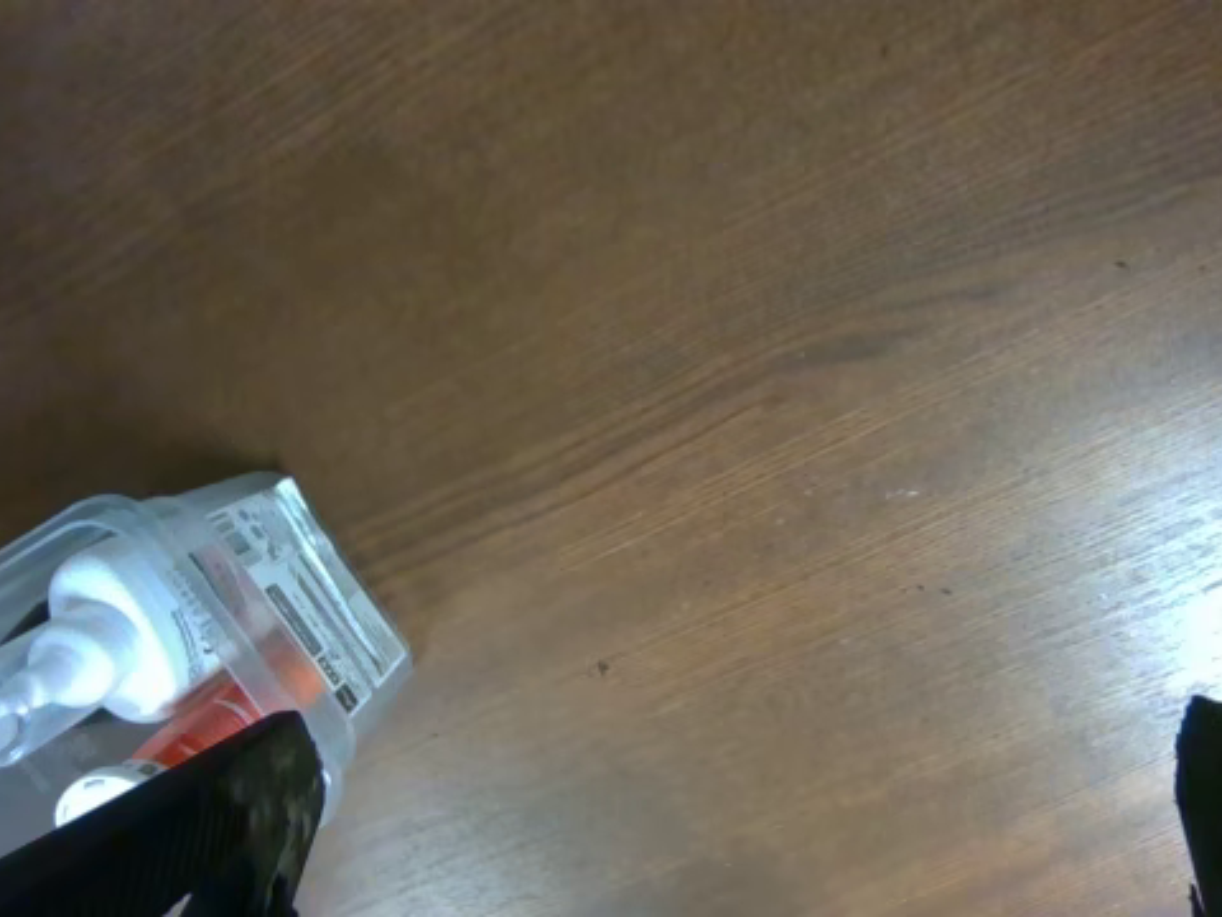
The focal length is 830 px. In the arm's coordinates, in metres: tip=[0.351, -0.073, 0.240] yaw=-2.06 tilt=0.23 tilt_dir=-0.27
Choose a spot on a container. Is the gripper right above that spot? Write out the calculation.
Container: at (210, 561)
Going straight down, the gripper lands at: (751, 419)
Gap right in the image ≈ -0.183 m
Gap up in the image ≈ -0.040 m
Image right, in the arm's axes = (cos(yaw), sin(yaw)) = (cos(-2.06), sin(-2.06)) = (-0.470, -0.883)
Image up, in the arm's axes = (-sin(yaw), cos(yaw)) = (0.883, -0.470)
Move = gap right × image right + gap up × image up = -0.183 × (-0.470, -0.883) + (-0.040) × (0.883, -0.470) = (0.051, 0.180) m
New position = tip + move = (0.351, -0.073) + (0.051, 0.180) = (0.402, 0.107) m
Distance to move = √(0.051² + 0.180²) = 0.187 m
Lined up (within 0.02 m)? 0.187 ≥ 0.02, so no
